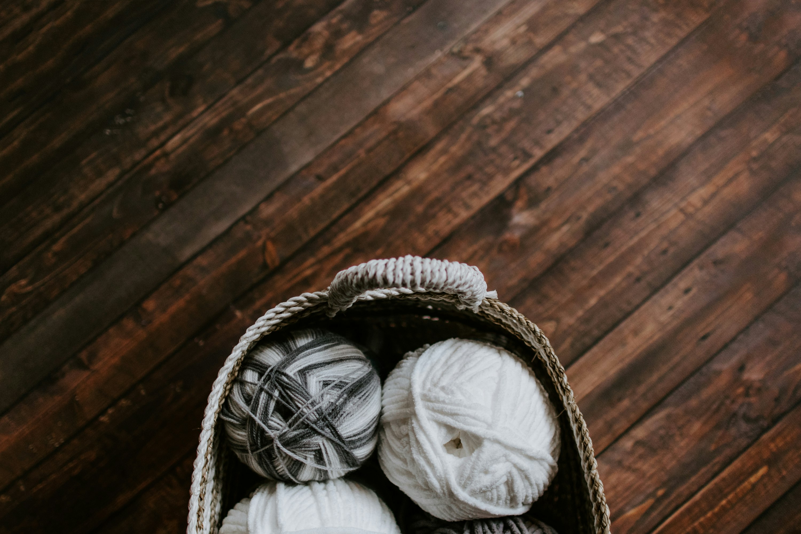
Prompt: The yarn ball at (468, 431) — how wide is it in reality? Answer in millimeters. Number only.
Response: 118

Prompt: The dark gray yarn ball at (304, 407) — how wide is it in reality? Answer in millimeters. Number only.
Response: 106

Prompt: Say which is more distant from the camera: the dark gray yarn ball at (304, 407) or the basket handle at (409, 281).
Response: dark gray yarn ball

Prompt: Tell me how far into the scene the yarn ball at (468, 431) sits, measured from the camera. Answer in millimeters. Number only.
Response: 417

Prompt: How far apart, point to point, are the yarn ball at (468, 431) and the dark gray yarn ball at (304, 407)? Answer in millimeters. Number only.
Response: 109

